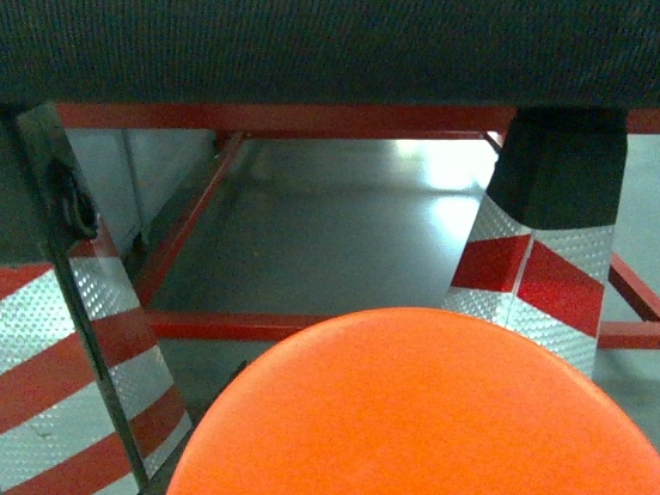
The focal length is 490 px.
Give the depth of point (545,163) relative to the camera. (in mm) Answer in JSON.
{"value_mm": 469}
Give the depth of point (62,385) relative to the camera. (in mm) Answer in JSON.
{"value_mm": 483}
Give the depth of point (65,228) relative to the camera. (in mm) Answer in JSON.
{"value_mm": 453}
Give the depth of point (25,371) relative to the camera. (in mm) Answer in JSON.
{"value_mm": 472}
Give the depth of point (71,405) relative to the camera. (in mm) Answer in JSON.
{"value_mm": 493}
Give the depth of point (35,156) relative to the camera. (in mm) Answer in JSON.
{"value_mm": 422}
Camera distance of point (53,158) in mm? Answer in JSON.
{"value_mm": 447}
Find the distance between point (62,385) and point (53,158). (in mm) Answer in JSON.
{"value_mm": 230}
